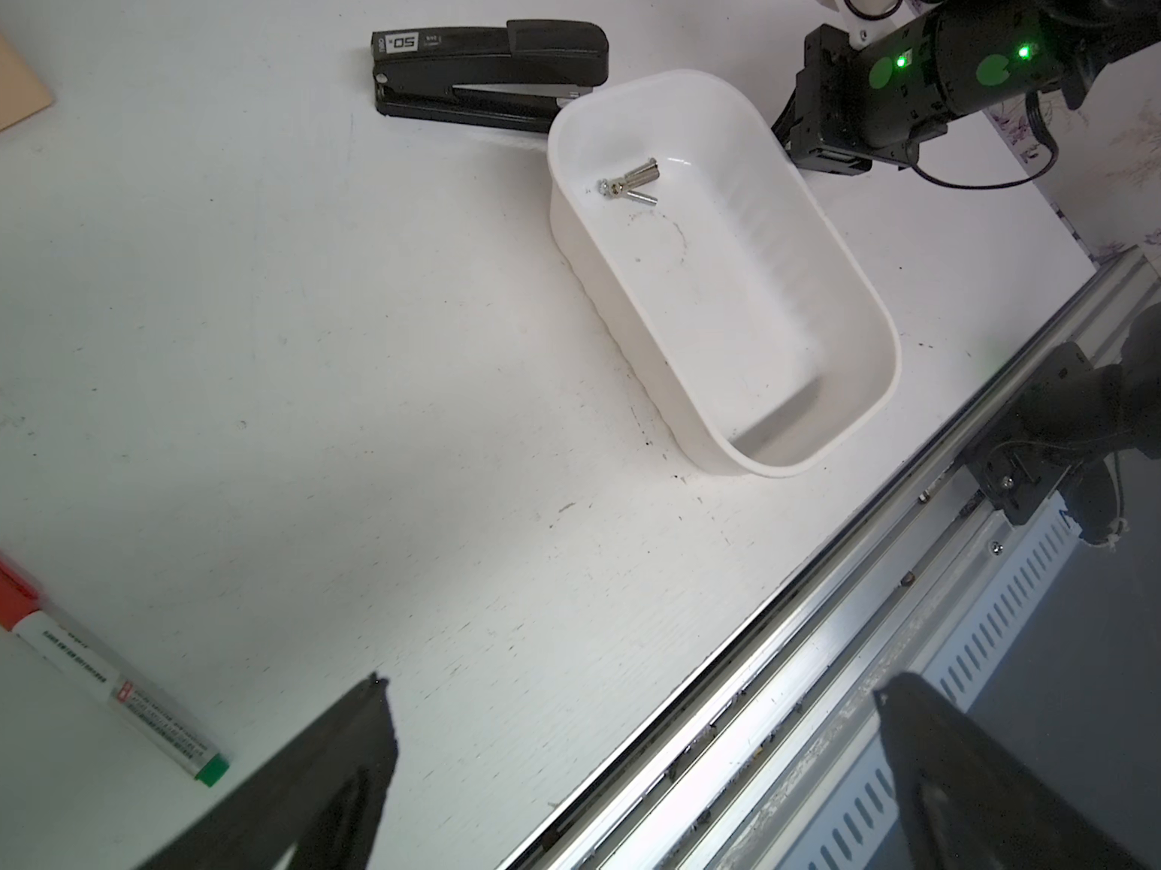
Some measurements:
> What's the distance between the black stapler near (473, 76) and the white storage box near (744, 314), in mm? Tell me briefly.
Somewhere around 231 mm.
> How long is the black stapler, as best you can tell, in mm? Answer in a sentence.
It's about 144 mm long.
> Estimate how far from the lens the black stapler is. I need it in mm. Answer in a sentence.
Its depth is about 321 mm.
